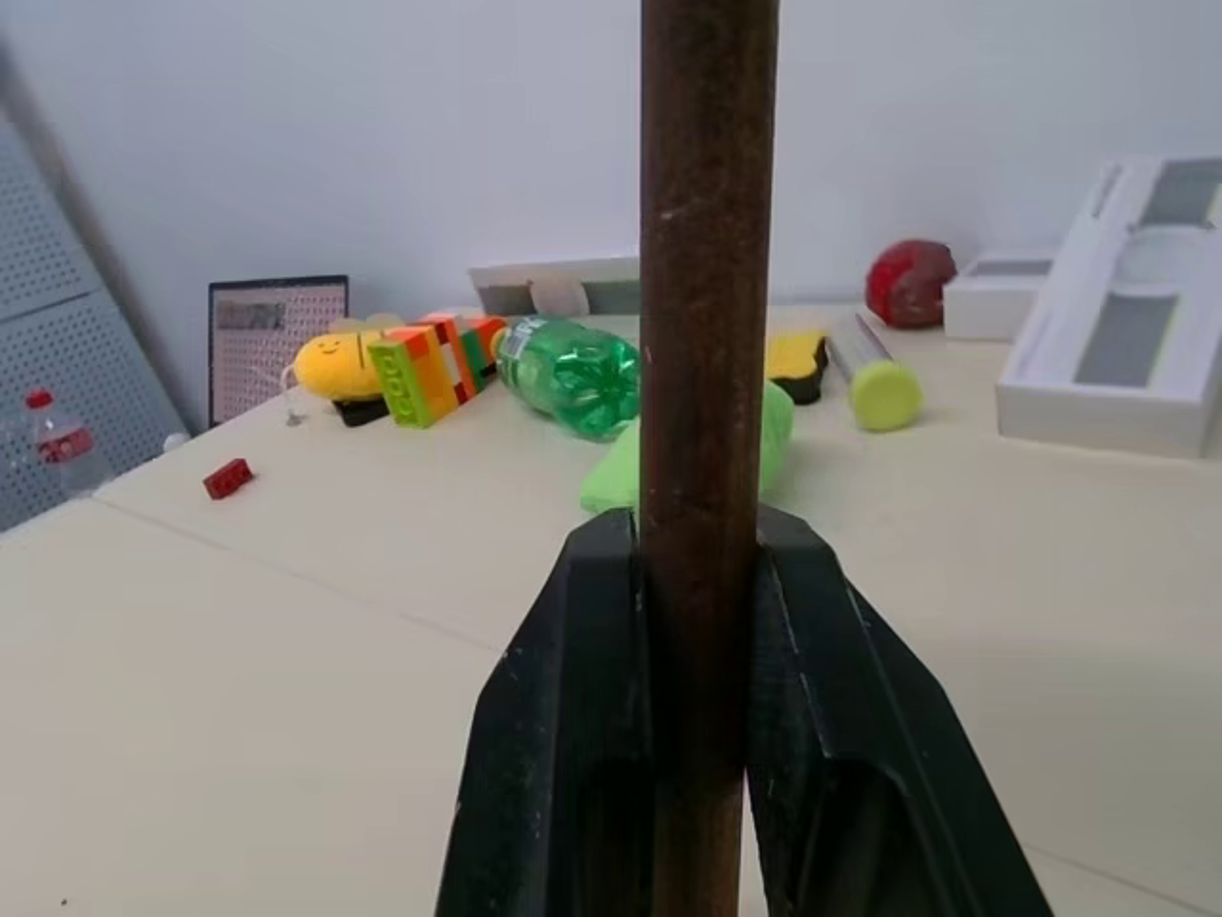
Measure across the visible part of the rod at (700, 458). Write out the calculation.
Actual span ≈ 1.2 cm
Opposite edges: (641, 457), (758, 459)
Apparent span = sqrt((758 - 641)^2 + (459 - 457)^2) = 117 px
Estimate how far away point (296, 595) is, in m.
0.379
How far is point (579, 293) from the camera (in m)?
0.611
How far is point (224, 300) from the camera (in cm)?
101.0
